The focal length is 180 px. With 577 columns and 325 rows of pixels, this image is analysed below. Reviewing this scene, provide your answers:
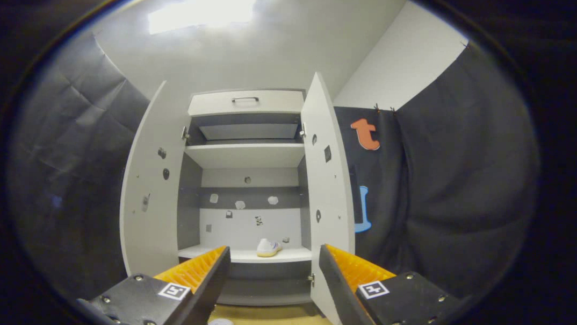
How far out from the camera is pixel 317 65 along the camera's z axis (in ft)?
5.982

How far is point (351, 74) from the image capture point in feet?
6.457

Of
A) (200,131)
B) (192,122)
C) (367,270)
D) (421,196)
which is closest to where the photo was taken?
(367,270)

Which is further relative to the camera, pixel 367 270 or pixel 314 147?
pixel 314 147

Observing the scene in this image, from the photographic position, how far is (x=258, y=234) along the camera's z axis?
2.484 feet

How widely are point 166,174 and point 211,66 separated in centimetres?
184.5

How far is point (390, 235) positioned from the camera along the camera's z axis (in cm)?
89.0

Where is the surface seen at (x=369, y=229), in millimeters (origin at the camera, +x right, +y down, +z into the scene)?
(510, 452, 907)

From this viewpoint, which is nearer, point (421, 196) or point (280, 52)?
point (421, 196)

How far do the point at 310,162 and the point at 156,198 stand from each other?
0.509m

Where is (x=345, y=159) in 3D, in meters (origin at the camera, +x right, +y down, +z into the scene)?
(0.124, -0.010, 0.359)

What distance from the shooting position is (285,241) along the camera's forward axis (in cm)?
75.8

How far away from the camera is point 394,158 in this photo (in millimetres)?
1063

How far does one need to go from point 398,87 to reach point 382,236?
1383mm

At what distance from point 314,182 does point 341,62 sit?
2.032 m

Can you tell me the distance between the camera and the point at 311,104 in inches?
22.17

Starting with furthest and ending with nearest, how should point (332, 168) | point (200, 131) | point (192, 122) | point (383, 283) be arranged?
point (200, 131) > point (192, 122) > point (332, 168) > point (383, 283)

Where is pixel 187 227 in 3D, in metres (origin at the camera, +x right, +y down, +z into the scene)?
(-0.418, 0.301, 0.581)

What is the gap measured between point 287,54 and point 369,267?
213.3 cm

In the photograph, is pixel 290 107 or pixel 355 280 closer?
pixel 355 280

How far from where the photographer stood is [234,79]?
189.5 centimetres

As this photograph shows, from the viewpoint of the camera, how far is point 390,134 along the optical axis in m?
1.134

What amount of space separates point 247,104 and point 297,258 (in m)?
0.720
